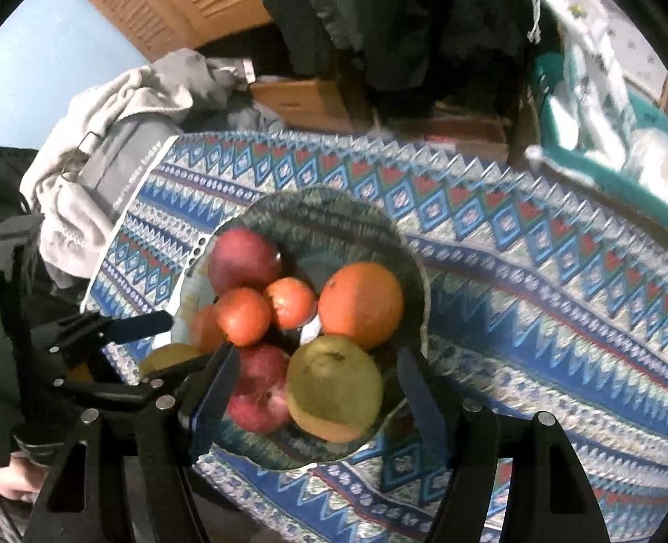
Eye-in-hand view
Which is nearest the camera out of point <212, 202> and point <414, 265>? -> Point <414, 265>, by the look of it.
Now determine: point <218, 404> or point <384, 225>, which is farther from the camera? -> Point <384, 225> is further.
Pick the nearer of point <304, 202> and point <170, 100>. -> I'd say point <304, 202>.
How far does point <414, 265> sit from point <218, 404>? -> approx 14.8 cm
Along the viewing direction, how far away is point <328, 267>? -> Maybe 26.7 cm.
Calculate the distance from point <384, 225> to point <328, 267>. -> Just about 8.0 cm.
